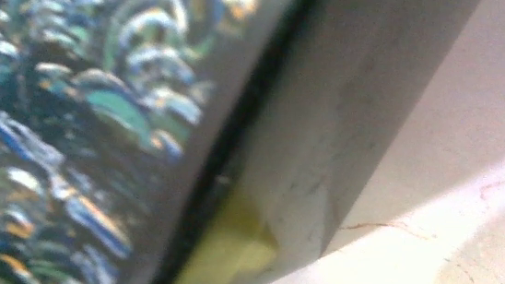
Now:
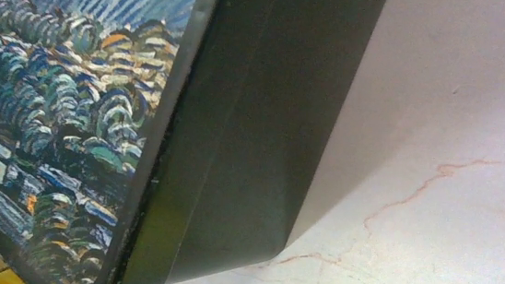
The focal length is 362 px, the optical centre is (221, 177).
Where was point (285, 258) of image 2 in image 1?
[354, 224]
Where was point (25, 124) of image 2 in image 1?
moved
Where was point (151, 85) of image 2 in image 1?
moved
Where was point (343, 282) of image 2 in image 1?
[434, 265]
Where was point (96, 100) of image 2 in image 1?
moved
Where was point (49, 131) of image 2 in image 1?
moved
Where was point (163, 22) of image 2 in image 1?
out of view
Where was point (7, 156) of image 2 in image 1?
moved
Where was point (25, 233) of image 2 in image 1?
moved
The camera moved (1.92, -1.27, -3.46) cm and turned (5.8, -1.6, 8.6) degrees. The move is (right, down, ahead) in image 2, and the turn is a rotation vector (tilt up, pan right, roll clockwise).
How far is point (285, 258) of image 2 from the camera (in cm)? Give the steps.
Match in image 1: (354, 224)
Lens distortion: small
Without the rotation = (354, 224) rotated by (-5.8, 1.6, -8.6) degrees = (376, 241)
Parallax in x = 376 − 285 = 91 px
Pixels from centre = 376 − 221 = 155 px
Depth = (focal length × move right − pixels from centre × move ahead) ÷ parallax = (362 × 1.92 − 155 × (-3.46)) ÷ 91 = (695.04 − (-536.3)) ÷ 91 = 1231.34 ÷ 91 = 13.5 cm
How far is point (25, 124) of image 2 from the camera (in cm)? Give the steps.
Match in image 1: it moved, so can't triangulate
Depth ≈ 7.8 cm
